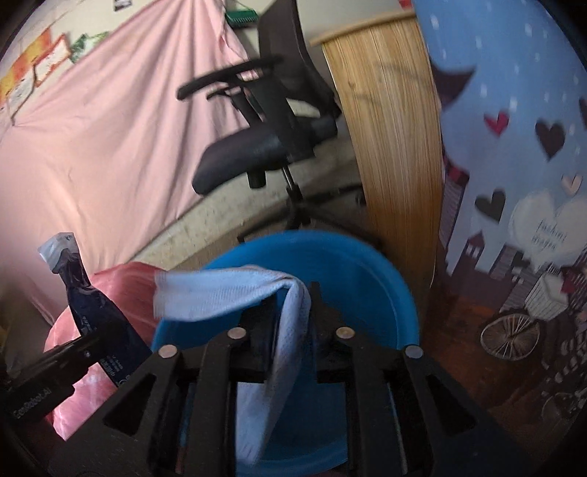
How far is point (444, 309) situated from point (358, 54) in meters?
0.488

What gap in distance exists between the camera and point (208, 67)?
0.799 meters

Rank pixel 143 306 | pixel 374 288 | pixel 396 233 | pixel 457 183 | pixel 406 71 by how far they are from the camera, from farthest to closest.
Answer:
1. pixel 396 233
2. pixel 406 71
3. pixel 143 306
4. pixel 374 288
5. pixel 457 183

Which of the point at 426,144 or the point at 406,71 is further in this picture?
the point at 426,144

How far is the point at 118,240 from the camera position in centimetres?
95.9

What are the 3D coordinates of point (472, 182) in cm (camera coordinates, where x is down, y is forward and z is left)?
(-3.9, 12.3, -13.6)

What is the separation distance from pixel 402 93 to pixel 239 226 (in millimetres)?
1103

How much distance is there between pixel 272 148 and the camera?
0.511 meters

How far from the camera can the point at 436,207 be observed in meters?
0.432

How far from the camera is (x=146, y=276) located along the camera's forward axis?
317 mm

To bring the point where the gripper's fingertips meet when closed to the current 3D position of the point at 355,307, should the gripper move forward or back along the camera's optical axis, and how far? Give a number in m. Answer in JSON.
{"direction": "forward", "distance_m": 0.111}

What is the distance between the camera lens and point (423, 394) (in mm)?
43

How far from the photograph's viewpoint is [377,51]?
1.000ft

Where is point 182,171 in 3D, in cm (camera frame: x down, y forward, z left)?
(-30.9, 98.3, 52.1)

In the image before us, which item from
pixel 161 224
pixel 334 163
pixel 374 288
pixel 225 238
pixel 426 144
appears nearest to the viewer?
pixel 374 288

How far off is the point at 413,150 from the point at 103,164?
124.5 cm

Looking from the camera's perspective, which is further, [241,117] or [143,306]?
[241,117]

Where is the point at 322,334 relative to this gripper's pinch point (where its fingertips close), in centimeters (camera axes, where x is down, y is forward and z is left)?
(0.0, -5.4, -1.1)

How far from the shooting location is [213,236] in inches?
49.67

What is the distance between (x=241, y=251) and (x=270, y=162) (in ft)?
1.051

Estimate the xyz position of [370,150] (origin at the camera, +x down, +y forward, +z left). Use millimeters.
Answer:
(-215, 524, -207)

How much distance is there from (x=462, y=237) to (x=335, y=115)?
1.909 feet

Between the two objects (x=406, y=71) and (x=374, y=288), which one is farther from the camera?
(x=406, y=71)

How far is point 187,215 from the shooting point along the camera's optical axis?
1.136m

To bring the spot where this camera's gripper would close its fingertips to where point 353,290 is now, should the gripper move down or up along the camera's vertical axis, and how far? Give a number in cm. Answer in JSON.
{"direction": "down", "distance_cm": 2.6}

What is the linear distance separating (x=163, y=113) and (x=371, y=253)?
1077 mm

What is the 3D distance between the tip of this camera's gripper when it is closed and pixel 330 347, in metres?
0.060
